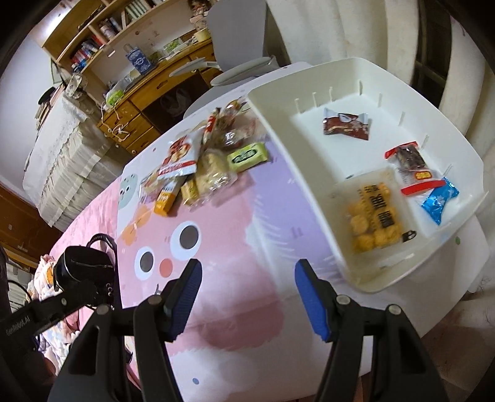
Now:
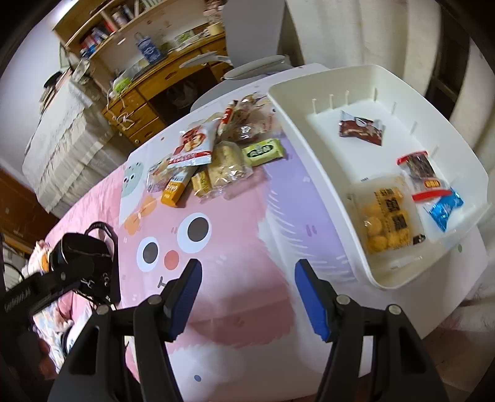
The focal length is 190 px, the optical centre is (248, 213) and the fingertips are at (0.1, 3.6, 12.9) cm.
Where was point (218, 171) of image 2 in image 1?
[205, 179]
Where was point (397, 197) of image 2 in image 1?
[383, 193]
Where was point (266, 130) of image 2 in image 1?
[249, 135]
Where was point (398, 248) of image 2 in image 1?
[386, 246]
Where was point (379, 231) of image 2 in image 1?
[365, 230]
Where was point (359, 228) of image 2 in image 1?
[342, 229]
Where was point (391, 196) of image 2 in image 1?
[376, 193]
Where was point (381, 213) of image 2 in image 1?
[367, 211]
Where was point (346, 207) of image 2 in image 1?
[326, 208]
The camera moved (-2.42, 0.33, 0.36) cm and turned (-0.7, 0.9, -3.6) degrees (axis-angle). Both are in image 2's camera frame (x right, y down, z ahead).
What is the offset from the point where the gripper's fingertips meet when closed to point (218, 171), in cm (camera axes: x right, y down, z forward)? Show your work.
In image 1: (205, 179)
Lens distortion: too large to triangulate
Estimated depth ~ 29.2 cm
Right of the camera ~ -4.7 cm
Down from the camera ~ -6.6 cm
Offset = (right, down, depth) - fingertips = (-4.7, -6.6, 29.2) - (0.1, 3.6, 12.9) = (-4.8, -10.2, 16.3) cm
Between the fingers? no
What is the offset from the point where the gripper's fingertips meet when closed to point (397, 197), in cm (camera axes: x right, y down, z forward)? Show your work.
In image 1: (383, 193)
Lens distortion: too large to triangulate
Estimated depth ~ 16.9 cm
Right of the camera ~ 17.1 cm
Down from the camera ~ -1.9 cm
Offset = (right, down, depth) - fingertips = (17.1, -1.9, 16.9) - (0.1, 3.6, 12.9) = (17.0, -5.5, 4.0) cm
Between the fingers? no
